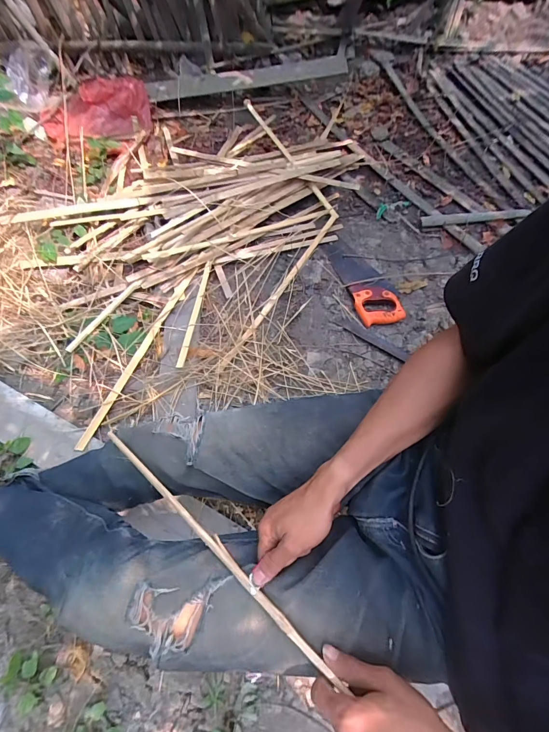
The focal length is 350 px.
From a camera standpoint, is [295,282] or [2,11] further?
[2,11]

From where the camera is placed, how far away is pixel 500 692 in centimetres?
32.1

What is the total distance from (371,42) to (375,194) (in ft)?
2.811

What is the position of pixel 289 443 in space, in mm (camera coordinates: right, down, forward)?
(22, 113, 506)

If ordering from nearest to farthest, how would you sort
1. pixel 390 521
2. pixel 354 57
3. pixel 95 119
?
pixel 390 521, pixel 95 119, pixel 354 57

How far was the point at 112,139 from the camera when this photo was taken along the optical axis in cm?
121.0

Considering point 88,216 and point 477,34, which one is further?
point 477,34

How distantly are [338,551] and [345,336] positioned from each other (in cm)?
57.8

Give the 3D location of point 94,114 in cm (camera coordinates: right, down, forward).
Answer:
(-61.8, -86.7, 120.5)

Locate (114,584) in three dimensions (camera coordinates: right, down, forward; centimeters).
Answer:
(-18.3, 24.8, 39.8)

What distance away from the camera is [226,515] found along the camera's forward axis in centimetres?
73.5

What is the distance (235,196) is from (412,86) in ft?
3.163

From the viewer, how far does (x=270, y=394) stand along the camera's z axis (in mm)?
851

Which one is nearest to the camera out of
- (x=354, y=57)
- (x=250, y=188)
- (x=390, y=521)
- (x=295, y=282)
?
(x=390, y=521)

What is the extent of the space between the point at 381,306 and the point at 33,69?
145.1 centimetres

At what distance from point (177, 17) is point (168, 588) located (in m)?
1.659

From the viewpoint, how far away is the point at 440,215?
3.487 feet

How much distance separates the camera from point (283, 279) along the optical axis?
39.26 inches

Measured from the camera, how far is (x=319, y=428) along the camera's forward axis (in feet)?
1.640

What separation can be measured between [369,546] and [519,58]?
2.071 metres

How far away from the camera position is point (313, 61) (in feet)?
4.309

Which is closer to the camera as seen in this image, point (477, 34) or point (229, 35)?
point (229, 35)

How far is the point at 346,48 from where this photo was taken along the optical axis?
136.5 cm
